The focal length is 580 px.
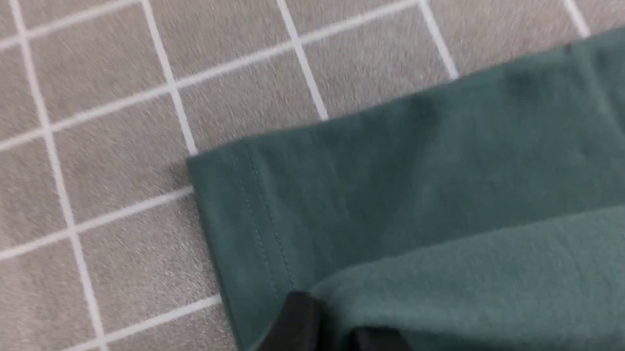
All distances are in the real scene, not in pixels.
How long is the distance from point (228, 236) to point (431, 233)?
2.64 inches

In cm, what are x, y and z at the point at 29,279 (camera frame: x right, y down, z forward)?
(-9.8, 3.6, 20.2)

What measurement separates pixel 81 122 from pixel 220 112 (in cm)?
5.2

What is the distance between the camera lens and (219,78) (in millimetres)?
213

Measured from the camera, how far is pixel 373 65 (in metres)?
0.209

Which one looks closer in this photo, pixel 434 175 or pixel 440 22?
pixel 434 175

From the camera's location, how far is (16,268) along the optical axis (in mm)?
203

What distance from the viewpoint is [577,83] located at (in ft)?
0.636

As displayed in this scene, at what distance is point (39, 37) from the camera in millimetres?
224

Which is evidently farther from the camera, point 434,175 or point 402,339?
point 434,175

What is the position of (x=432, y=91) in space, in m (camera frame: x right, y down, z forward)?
(0.041, -0.029, 0.201)

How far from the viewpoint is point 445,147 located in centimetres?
19.2

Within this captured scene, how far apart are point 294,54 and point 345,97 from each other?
0.082 ft

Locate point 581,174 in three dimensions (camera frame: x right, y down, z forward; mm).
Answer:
(86, 0, 186)

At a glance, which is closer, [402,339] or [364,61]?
[402,339]

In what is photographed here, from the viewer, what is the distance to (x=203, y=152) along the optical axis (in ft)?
0.676

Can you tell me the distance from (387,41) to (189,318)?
0.391 ft

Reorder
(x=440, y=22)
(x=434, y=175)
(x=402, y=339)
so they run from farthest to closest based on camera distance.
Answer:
(x=440, y=22) → (x=434, y=175) → (x=402, y=339)

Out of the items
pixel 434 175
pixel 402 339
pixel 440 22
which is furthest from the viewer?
pixel 440 22

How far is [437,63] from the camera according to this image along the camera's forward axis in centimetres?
20.6

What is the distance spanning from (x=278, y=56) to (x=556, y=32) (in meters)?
0.099

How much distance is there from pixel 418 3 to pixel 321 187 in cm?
7.8

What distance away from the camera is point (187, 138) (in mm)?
209
